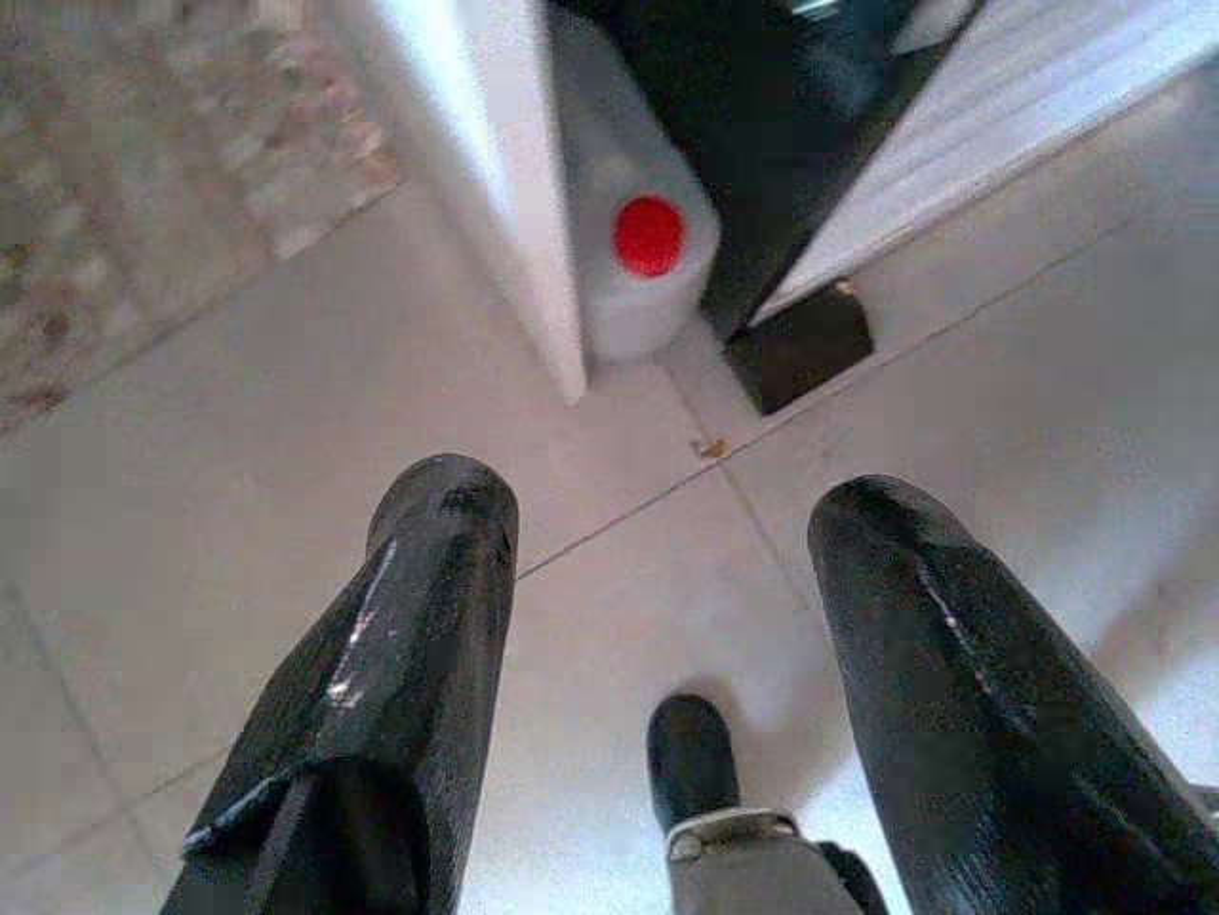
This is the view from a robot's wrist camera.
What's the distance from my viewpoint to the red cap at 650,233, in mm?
Close to 443mm.
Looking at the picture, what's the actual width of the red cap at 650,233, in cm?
Close to 3.9cm.
